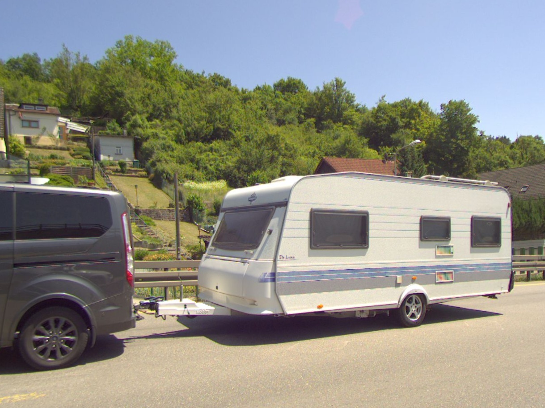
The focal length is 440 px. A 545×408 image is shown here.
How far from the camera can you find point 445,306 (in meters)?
7.90

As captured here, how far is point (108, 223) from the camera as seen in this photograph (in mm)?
5058

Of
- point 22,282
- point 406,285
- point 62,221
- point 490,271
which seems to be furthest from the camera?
point 490,271

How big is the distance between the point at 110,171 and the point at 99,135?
22.7ft

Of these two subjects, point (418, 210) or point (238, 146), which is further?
point (238, 146)

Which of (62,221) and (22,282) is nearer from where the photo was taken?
(22,282)

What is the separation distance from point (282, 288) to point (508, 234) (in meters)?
5.24

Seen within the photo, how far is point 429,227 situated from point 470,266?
4.36 ft

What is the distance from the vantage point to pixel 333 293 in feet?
21.4

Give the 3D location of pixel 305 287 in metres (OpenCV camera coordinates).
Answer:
(0.48, 1.19, 6.41)

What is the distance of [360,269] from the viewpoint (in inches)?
270

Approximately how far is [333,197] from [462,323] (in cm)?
323

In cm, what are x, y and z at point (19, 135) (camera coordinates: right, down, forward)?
(-3179, -829, 5491)

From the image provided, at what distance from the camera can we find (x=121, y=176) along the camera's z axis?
165 ft

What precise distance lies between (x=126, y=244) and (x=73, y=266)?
0.61 m

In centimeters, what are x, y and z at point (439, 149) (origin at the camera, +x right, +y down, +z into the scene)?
(2939, -920, 7952)

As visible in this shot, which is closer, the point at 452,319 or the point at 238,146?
the point at 452,319

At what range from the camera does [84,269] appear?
15.8 ft

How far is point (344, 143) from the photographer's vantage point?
7320 cm

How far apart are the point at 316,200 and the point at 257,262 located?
1.47m

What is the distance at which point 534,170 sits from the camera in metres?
56.9

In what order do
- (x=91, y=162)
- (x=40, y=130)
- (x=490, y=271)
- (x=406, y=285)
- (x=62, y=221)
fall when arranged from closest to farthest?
(x=62, y=221), (x=406, y=285), (x=490, y=271), (x=91, y=162), (x=40, y=130)

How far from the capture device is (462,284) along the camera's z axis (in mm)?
8169
